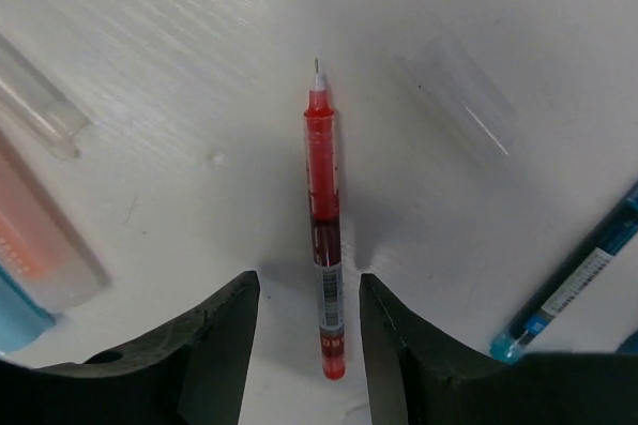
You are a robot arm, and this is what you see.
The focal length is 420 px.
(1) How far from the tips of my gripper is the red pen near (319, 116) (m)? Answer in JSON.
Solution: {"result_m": 0.059}
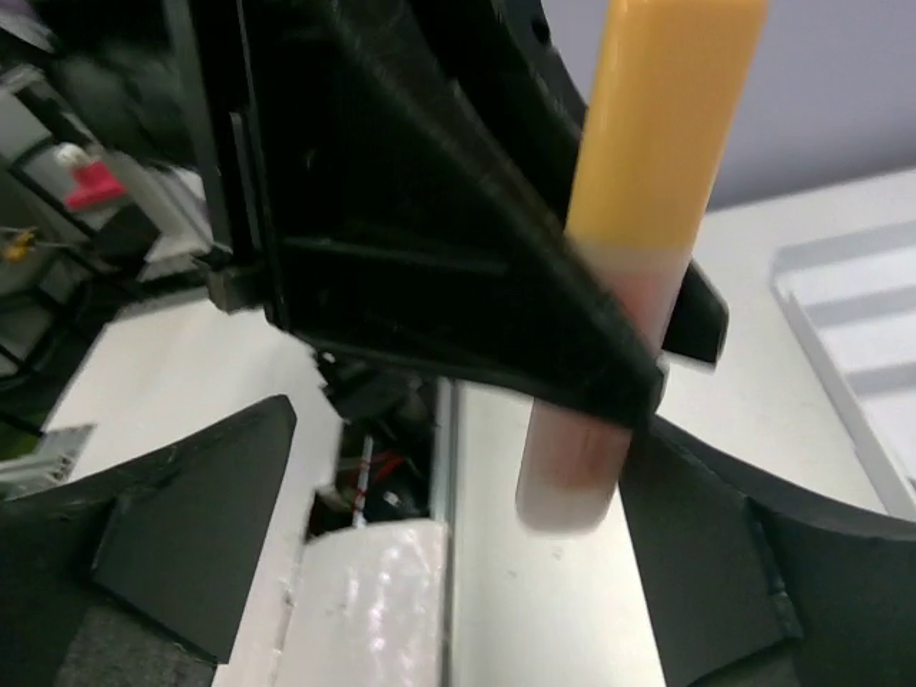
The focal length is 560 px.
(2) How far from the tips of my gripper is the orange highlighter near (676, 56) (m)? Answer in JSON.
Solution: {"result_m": 0.099}
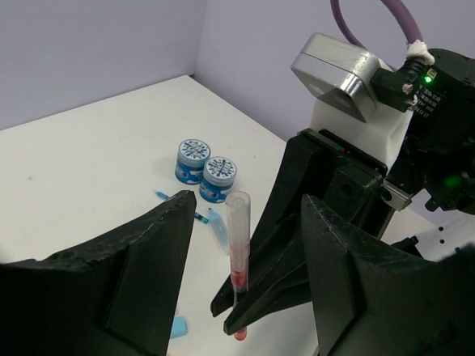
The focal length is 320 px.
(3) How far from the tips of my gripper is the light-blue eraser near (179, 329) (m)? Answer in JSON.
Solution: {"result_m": 0.372}
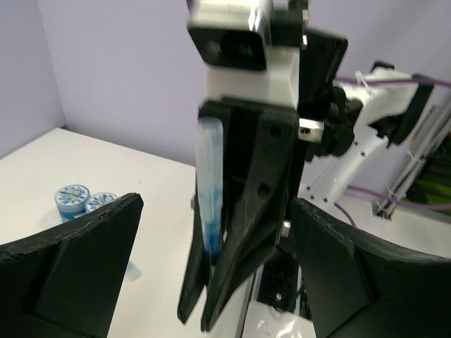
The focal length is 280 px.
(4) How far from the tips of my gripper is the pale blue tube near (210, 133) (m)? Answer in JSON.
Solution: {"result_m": 0.053}
